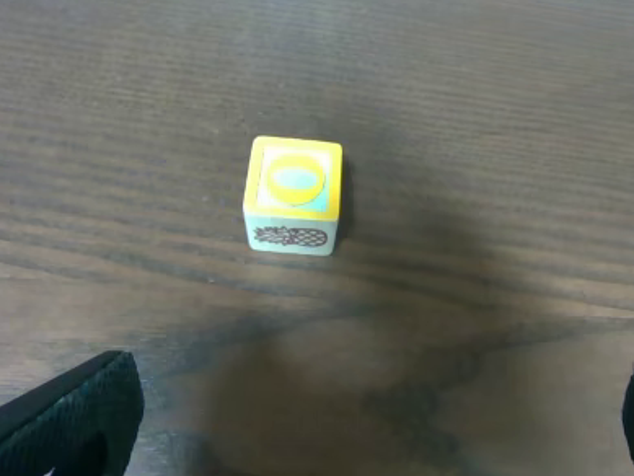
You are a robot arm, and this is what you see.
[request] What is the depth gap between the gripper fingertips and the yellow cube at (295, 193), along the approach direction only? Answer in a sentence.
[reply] The fingertips would draw even with the yellow cube at (295, 193) after a forward move of 3 inches.
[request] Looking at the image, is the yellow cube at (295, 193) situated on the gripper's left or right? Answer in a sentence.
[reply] Relative to the gripper, the yellow cube at (295, 193) is on the left.
